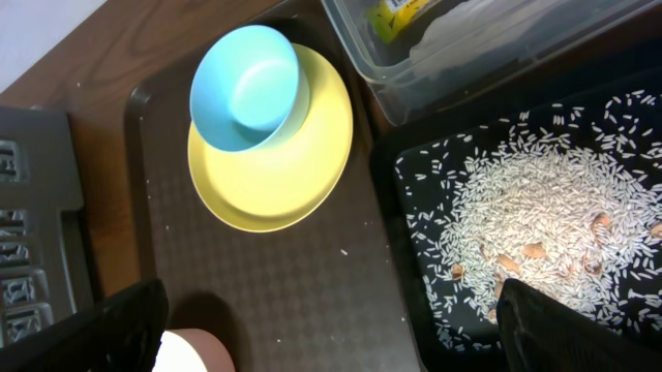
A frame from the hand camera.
Question: Can you tell how far the surface at [292, 111] is from the camera? Tell me briefly.
Answer: I'd estimate 29.0 cm.

Question: How far is the surface at [37, 42] from where the picture was taken? Tell me briefly.
Answer: The camera is 50.5 cm from the surface at [37, 42].

Question: I need to know which is nearer the camera, the surface at [365, 84] or the surface at [509, 242]. Tell me briefly.
Answer: It's the surface at [509, 242].

Question: Could you estimate how far the surface at [566, 70] is from the camera? Tell me briefly.
Answer: Somewhere near 24.2 cm.

Question: Distance between the surface at [292, 111] and the surface at [37, 42] please
Tell me briefly.
Answer: ~48.8 cm

Question: What is the distance between the camera and the surface at [561, 43]? Tell me briefly.
Answer: The camera is 24.5 cm from the surface at [561, 43].

Question: The surface at [351, 174] — depth? Tell me briefly.
Answer: It's 30.0 cm away.

